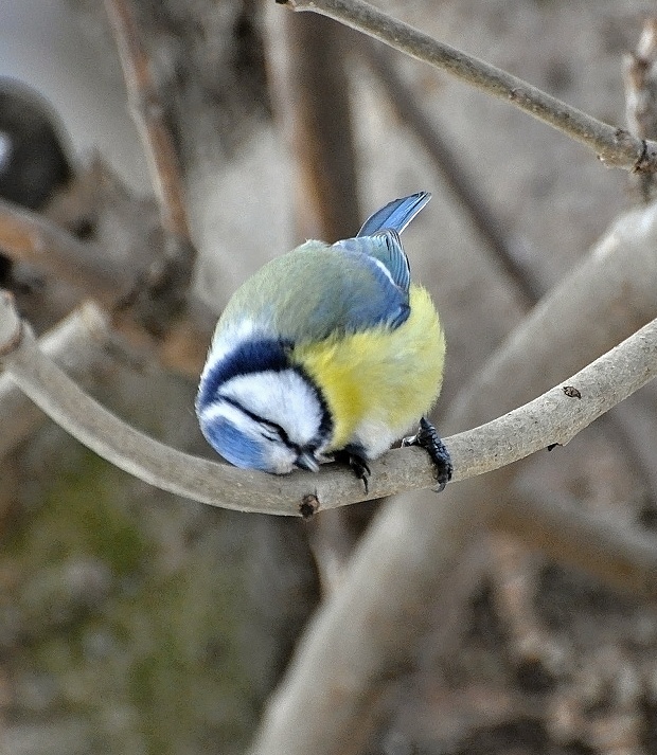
Tell me the width of the blue tit in the real world. Reply in plain English. -> 0.072 meters wide.
